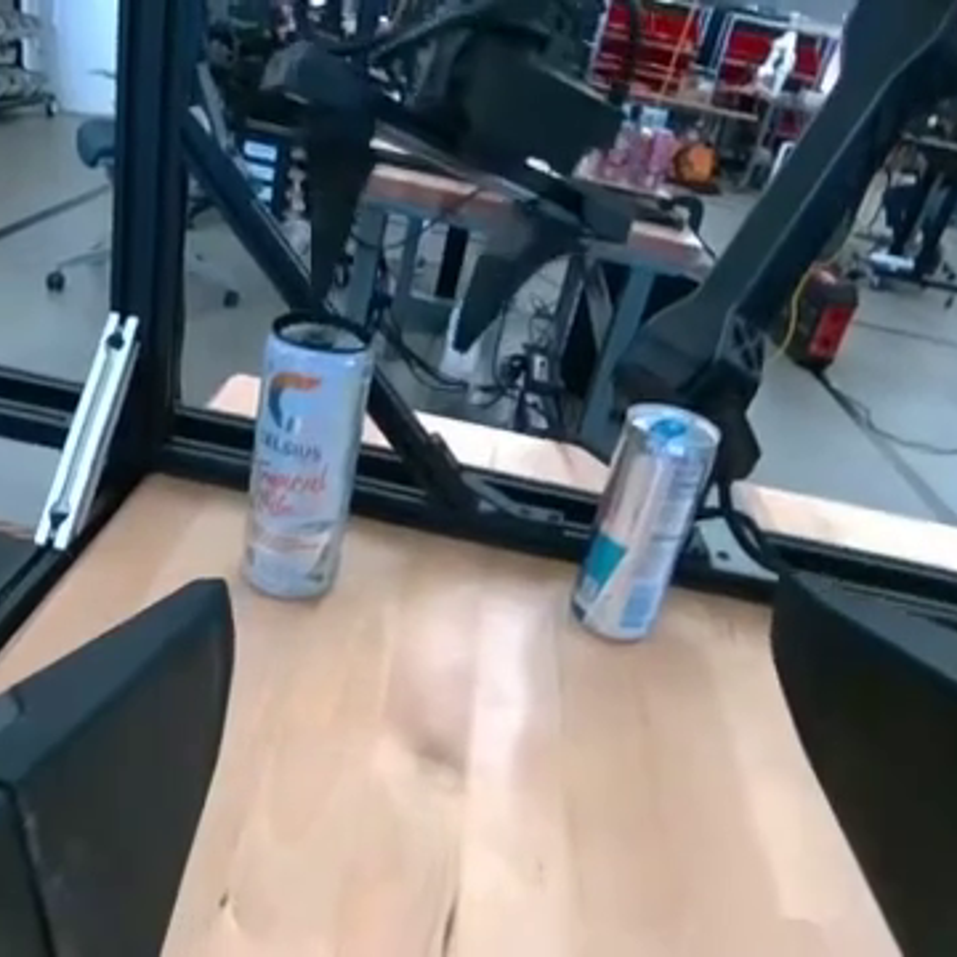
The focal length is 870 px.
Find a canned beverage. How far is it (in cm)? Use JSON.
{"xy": [668, 439], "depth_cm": 46.8}
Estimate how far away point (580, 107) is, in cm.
34.0
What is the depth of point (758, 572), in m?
0.580
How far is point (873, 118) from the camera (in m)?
0.490
